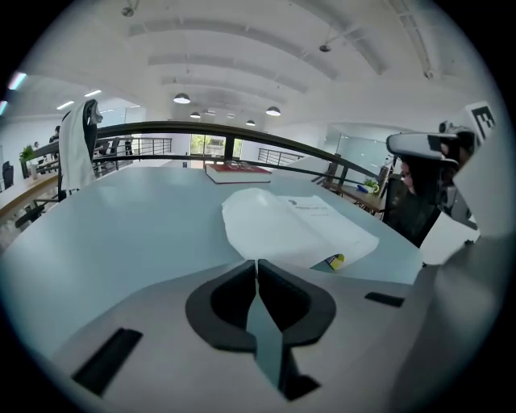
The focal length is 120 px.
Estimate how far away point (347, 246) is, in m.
0.235
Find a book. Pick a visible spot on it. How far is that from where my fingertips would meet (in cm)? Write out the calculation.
Where the fingertips would meet: at (266, 259), depth ≈ 11.0 cm
Book: at (221, 174), depth ≈ 48.1 cm
Forward = object depth - fingertip depth = 48.1 - 11.0 = 37.1 cm
Right of the fingertips ≈ -15.8 cm
Down from the fingertips ≈ -17.4 cm
Total distance = √(forward² + right² + down²) = √(37.1² + (-15.8)² + (-17.4)²) = 43.9 cm
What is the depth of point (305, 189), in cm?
62.5
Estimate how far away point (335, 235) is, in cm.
26.3
